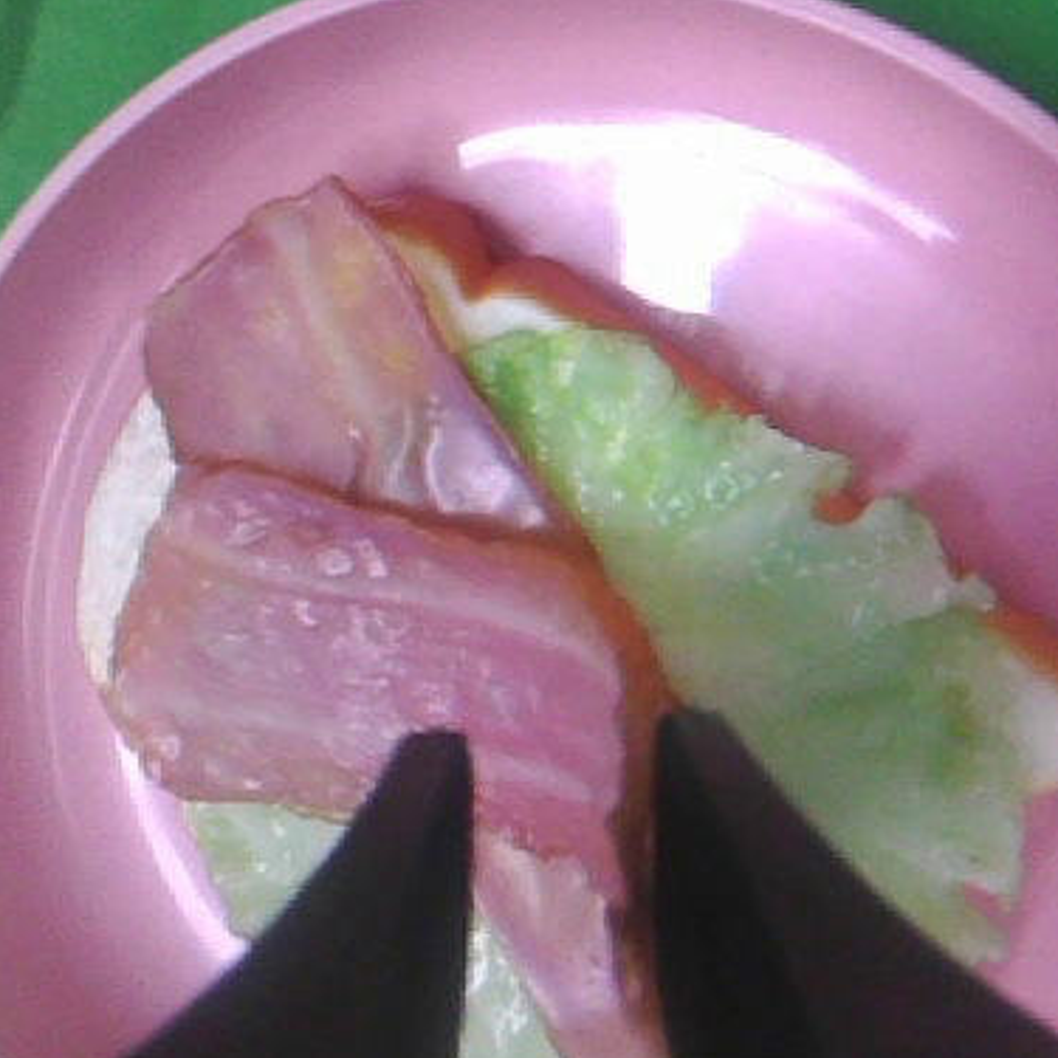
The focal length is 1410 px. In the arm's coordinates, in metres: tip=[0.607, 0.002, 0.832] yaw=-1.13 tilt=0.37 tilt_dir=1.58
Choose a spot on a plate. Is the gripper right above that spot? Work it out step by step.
Plate: at (952, 297)
Where the gripper would land: (696, 604)
Error right in the image ~ 0.028 m
Error up in the image ~ 0.038 m
Image right, in the arm's axes = (cos(yaw), sin(yaw)) = (cos(-1.13), sin(-1.13)) = (0.427, -0.904)
Image up, in the arm's axes = (-sin(yaw), cos(yaw)) = (0.904, 0.427)
Move = error right * image right + error up * image up = 0.028 * (0.427, -0.904) + 0.038 * (0.904, 0.427) = (0.046, -0.009) m
Goal = tip + move = (0.607, 0.002) + (0.046, -0.009) = (0.653, -0.007) m
Distance to move = sqrt(0.046**2 + (-0.009)**2) = 0.047 m
Lined up (within 0.02 m)? 0.047 >= 0.02, so no
